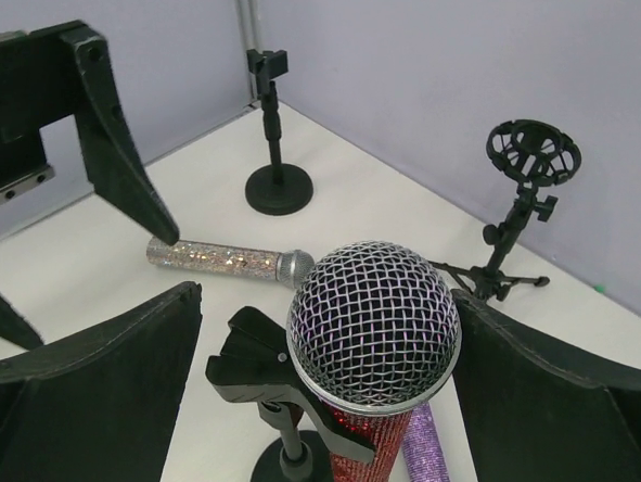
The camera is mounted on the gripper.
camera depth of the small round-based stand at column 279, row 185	68.1 centimetres
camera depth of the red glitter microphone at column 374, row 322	12.1 centimetres
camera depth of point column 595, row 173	50.2 centimetres
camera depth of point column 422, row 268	13.4 centimetres
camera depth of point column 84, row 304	56.1 centimetres
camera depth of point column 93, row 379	8.3 centimetres
